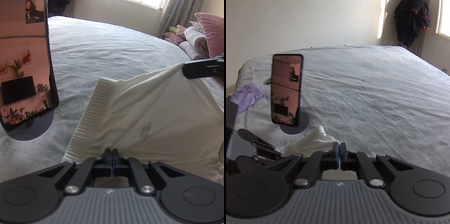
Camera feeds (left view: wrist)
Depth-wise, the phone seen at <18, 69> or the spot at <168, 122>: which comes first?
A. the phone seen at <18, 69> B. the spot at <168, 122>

A

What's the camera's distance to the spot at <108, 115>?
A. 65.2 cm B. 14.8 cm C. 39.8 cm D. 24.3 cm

B

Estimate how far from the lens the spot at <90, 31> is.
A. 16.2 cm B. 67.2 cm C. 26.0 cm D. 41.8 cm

B

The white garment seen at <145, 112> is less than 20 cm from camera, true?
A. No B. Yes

B

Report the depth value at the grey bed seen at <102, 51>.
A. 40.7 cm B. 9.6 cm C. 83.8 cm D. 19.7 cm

A

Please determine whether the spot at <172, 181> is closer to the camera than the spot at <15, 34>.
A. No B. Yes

B

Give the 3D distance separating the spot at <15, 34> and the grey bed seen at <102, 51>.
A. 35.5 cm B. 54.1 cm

A

